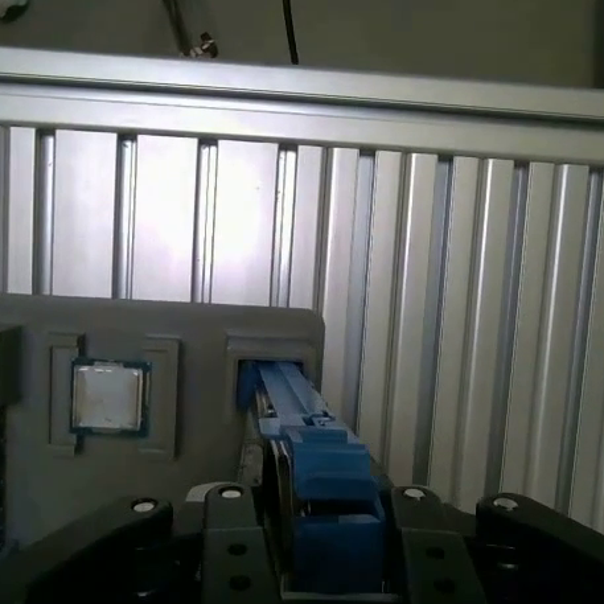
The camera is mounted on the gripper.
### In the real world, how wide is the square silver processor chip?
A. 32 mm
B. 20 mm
A.

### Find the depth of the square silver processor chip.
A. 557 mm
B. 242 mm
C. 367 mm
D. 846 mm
B.

